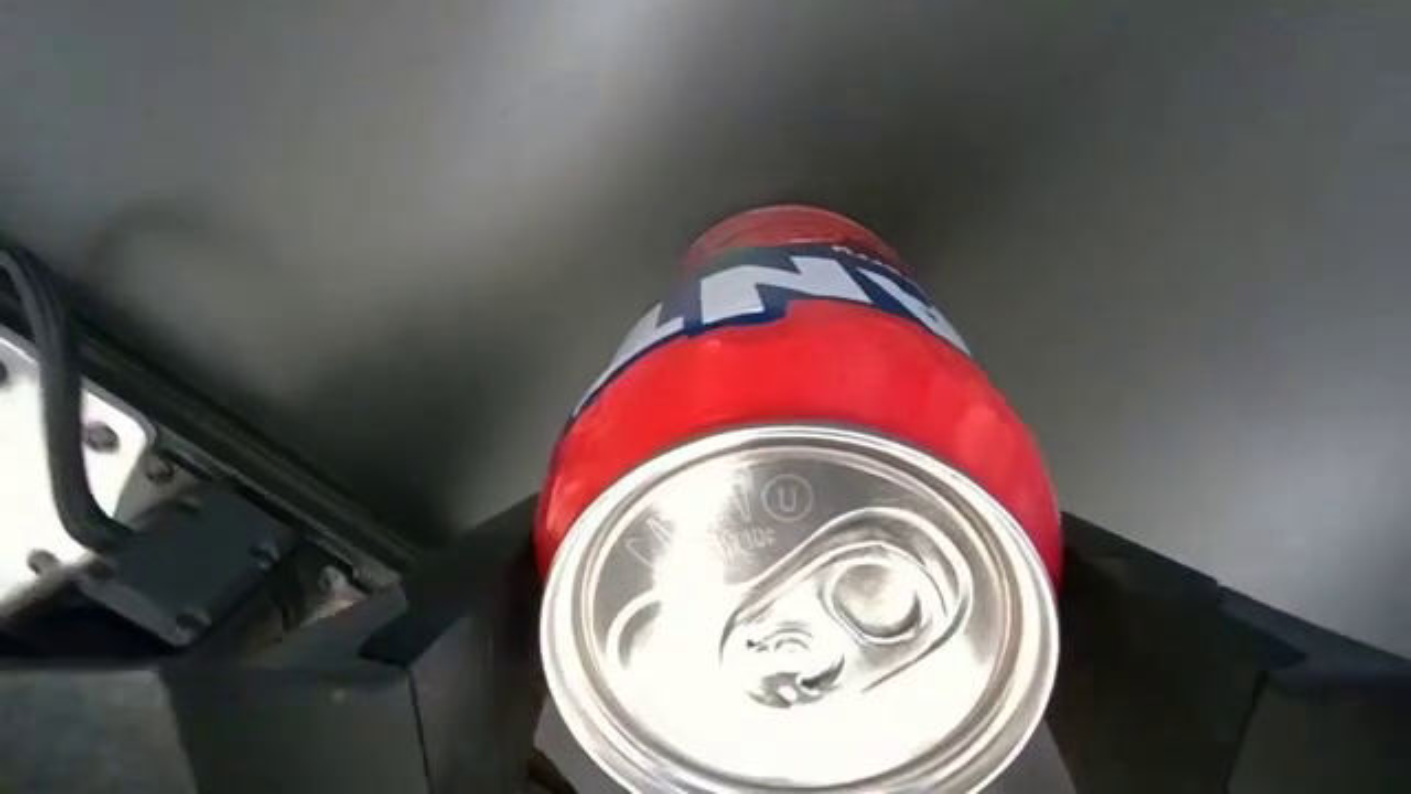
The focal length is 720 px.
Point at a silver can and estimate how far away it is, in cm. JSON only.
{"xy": [801, 627], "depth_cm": 8.1}
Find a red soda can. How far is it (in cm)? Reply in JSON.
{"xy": [801, 541], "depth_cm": 7.7}
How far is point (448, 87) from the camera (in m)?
0.178
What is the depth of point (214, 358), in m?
0.215
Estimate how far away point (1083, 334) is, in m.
0.189
